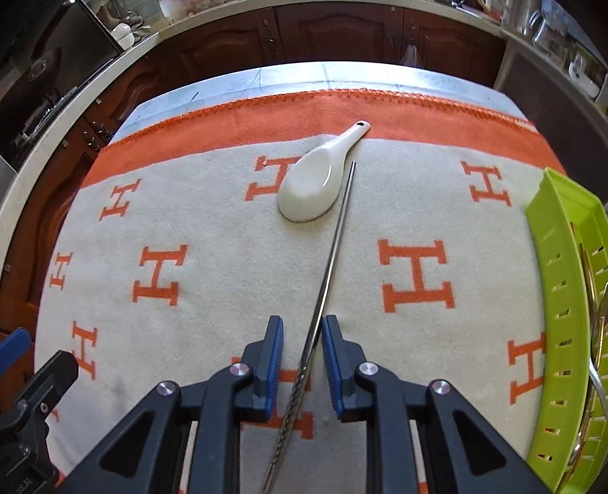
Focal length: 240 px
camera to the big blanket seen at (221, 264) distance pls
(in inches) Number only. 5.8
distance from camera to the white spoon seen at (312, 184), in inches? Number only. 5.9
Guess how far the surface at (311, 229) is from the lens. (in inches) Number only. 6.0
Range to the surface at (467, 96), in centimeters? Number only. 23.0
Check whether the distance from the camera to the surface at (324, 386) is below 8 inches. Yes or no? yes
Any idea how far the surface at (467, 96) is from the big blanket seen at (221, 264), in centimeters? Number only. 36.7
